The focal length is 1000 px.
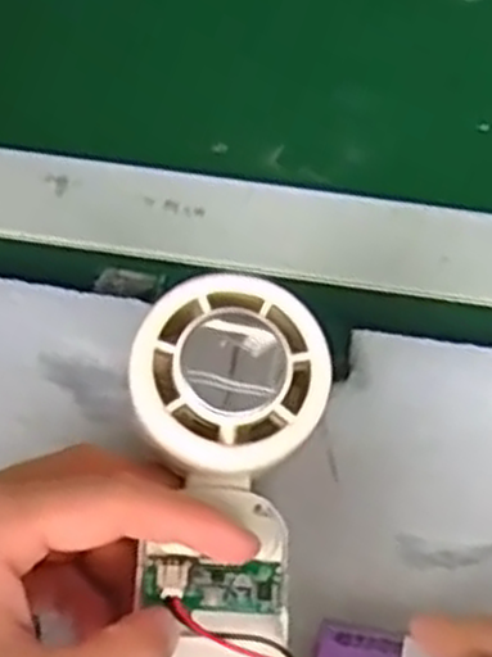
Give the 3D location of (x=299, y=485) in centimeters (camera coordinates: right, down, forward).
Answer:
(1.7, 5.1, 32.5)

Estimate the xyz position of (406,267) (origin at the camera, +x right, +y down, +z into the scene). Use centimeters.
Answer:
(5.9, -2.2, 37.5)

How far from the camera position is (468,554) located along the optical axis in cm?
31.6

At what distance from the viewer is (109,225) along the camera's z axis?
0.38 meters

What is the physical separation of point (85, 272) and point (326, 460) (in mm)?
113

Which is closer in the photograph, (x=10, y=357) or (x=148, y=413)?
(x=148, y=413)

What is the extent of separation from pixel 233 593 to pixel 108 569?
44mm

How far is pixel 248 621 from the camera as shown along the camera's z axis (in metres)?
0.28

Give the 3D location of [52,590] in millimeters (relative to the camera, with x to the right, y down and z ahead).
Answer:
(-57, 78, 295)

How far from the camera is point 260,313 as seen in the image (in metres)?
0.29

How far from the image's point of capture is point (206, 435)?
0.28 m

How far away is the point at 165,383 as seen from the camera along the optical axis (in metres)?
0.28

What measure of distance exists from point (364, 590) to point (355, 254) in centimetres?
12.7

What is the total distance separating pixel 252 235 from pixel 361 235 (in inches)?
1.61

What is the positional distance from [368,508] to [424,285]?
0.09 metres

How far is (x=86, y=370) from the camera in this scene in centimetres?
34.3

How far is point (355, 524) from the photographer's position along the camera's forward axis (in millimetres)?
320

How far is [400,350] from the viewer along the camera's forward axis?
1.137ft
